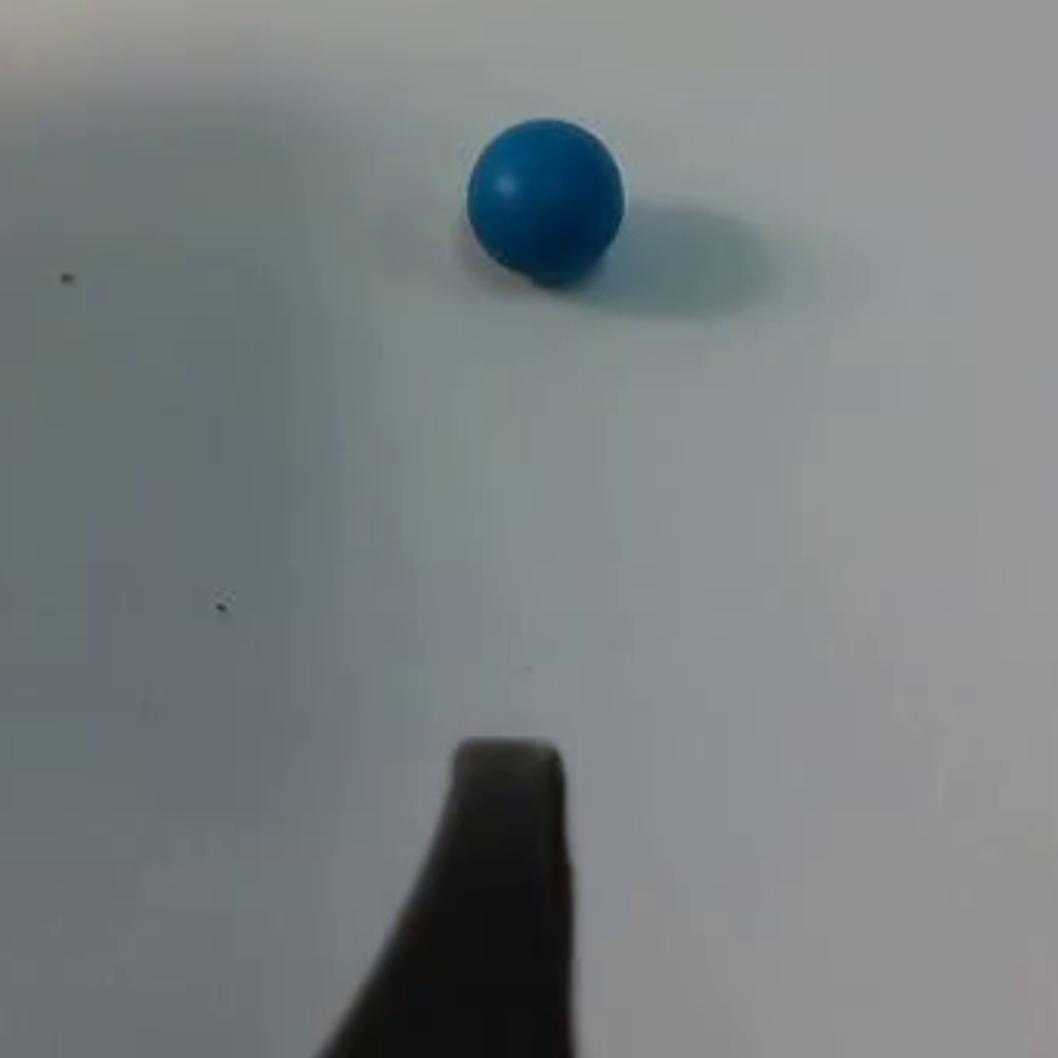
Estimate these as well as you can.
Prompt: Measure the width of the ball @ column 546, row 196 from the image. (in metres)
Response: ~0.043 m

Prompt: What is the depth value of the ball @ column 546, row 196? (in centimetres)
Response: ~49.6 cm

